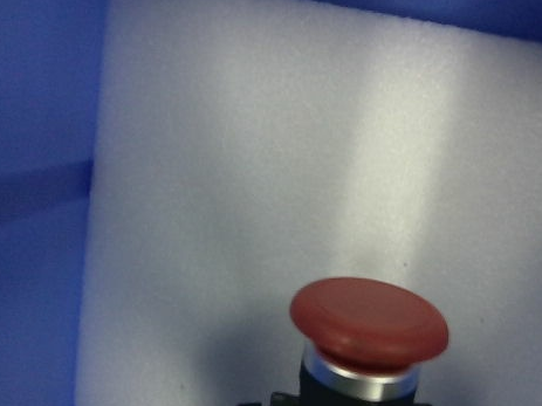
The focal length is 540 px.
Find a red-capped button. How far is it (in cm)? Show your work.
Position in the image: (368, 325)
Endpoints: (290, 307), (446, 345)
Apparent span = sqrt((446 - 290)**2 + (345 - 307)**2) = 161 px
Physical span ~ 4.0 cm
Distance = focal length * physical span / apparent span = 540 * 4.0 / 161 = 13.4 cm
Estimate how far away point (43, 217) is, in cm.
13.6
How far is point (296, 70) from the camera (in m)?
0.152
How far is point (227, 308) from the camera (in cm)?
16.7
